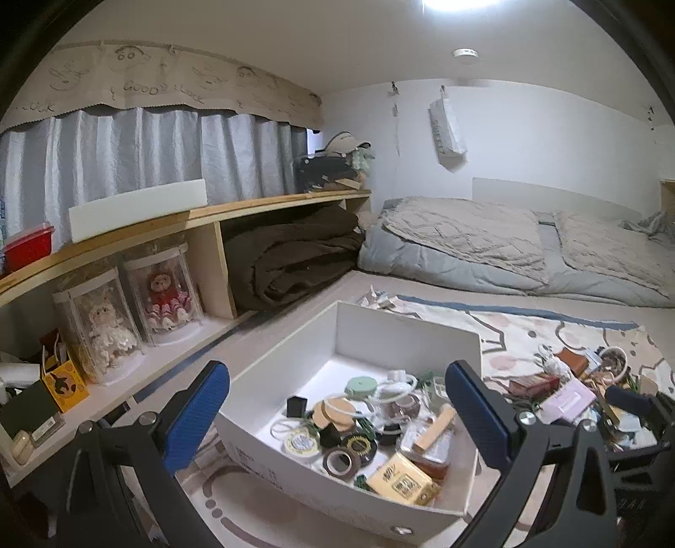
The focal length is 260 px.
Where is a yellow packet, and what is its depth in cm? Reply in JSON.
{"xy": [399, 479], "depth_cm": 22.0}
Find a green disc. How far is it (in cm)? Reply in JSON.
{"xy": [362, 385], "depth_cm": 39.9}
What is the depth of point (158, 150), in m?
0.587
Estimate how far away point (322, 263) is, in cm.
80.8
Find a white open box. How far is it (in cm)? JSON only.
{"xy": [405, 332], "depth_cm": 42.6}
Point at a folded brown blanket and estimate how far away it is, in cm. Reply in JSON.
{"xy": [291, 257], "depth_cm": 64.9}
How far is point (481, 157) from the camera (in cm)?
101.7
